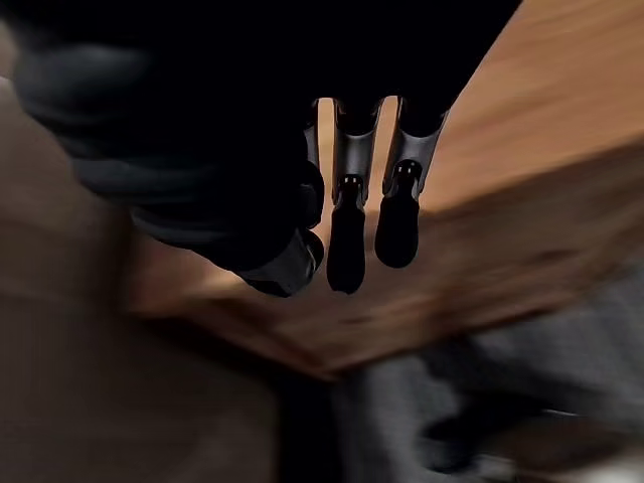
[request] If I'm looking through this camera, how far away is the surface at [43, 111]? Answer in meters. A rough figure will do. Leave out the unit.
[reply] 0.04
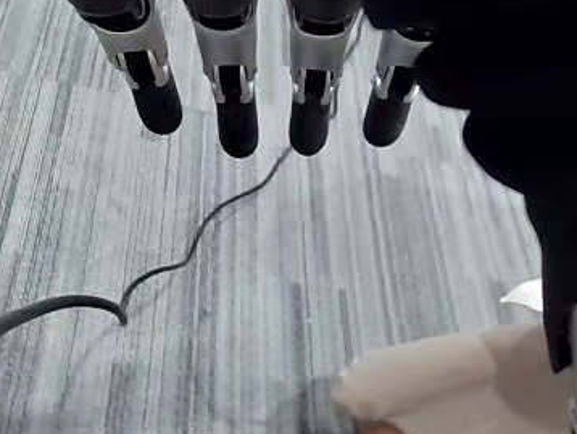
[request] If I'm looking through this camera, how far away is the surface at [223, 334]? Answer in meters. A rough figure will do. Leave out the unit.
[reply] 0.64
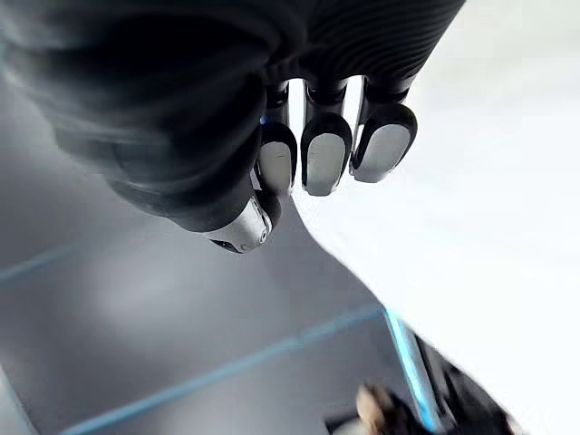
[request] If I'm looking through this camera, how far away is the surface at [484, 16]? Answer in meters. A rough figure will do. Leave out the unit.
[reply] 0.12
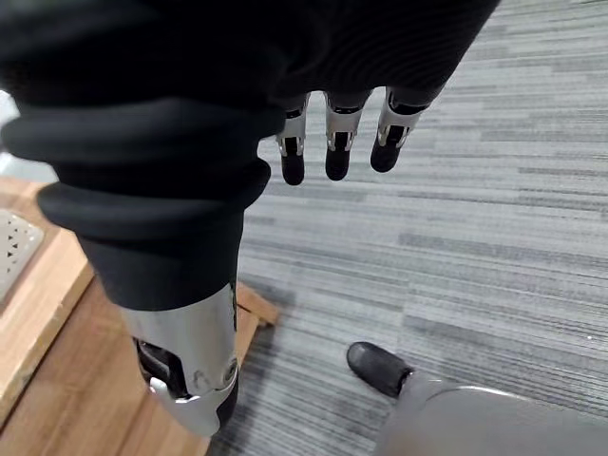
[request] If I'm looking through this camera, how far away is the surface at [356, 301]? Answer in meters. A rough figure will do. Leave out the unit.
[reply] 0.67
